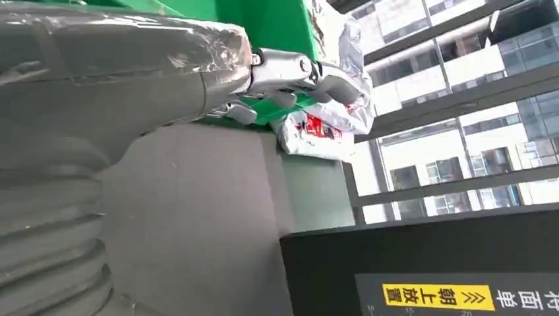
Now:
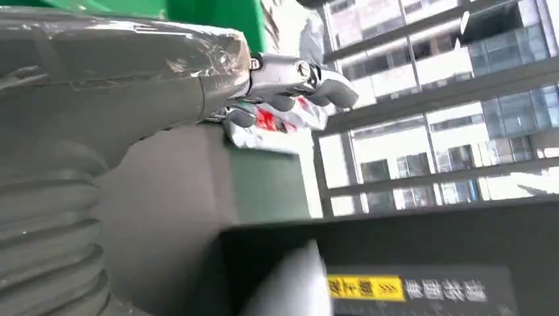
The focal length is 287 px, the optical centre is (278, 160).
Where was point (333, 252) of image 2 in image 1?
[403, 258]
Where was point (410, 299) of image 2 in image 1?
[501, 308]
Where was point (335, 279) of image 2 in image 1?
[410, 286]
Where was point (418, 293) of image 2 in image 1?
[511, 302]
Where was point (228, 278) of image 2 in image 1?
[289, 286]
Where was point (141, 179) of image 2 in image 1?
[210, 186]
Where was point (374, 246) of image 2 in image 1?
[454, 250]
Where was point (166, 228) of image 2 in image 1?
[234, 235]
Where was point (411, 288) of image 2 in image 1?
[502, 296]
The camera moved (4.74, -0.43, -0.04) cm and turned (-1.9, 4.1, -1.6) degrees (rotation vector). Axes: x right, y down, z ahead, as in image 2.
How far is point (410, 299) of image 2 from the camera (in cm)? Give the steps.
In image 1: (501, 308)
Lens distortion: small
Without the rotation = (501, 308) rotated by (1.9, -4.1, 1.6) degrees = (463, 295)
Disparity in x = 463 - 410 = 53 px
Pixels from centre = 463 - 278 = 185 px
Depth = (focal length * move right - pixels from centre * move ahead) / disparity = (287 * 4.74 - 185 * (-0.04)) / 53 = (1360.38 - (-7.4)) / 53 = 1367.78 / 53 = 25.8 cm
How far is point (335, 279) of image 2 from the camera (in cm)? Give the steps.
In image 1: (410, 286)
Lens distortion: small
Without the rotation = (410, 286) rotated by (1.9, -4.1, 1.6) degrees = (381, 275)
Disparity in x = 381 - 335 = 46 px
Pixels from centre = 381 - 278 = 103 px
Depth = (focal length * move right - pixels from centre * move ahead) / disparity = (287 * 4.74 - 103 * (-0.04)) / 46 = (1360.38 - (-4.12)) / 46 = 1364.5 / 46 = 29.7 cm
